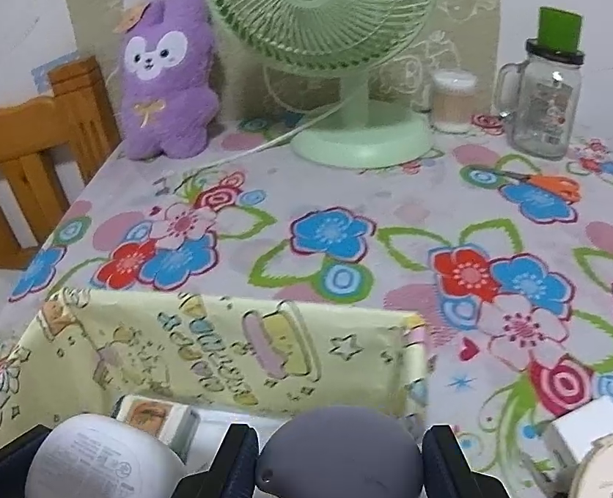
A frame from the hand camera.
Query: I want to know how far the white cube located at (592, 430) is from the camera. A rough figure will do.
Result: Around 20 centimeters
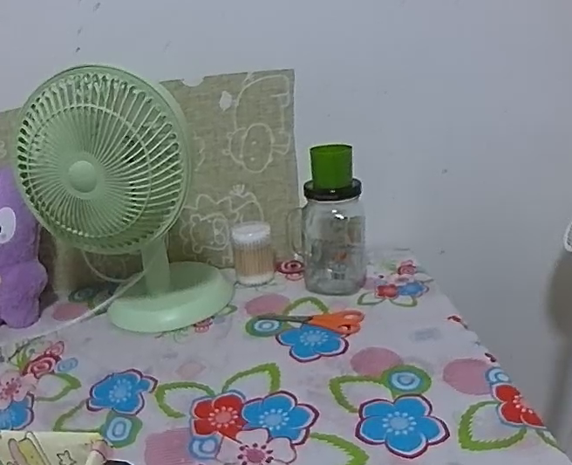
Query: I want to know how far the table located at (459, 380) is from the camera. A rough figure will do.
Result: Around 49 centimeters
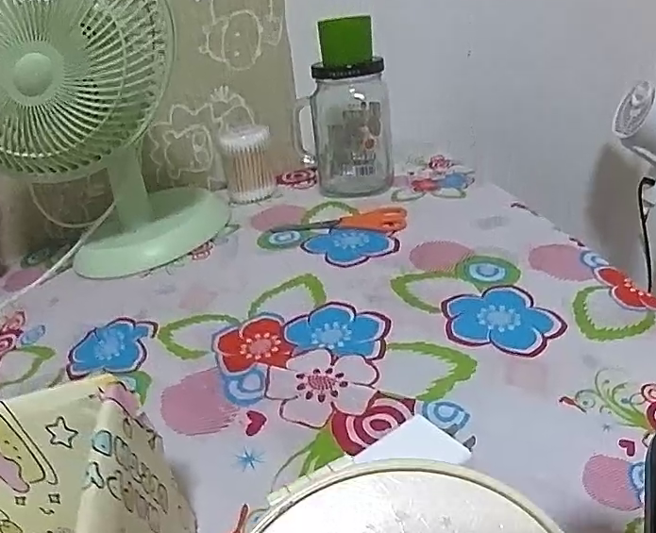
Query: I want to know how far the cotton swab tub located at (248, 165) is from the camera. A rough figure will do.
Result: Around 62 centimeters
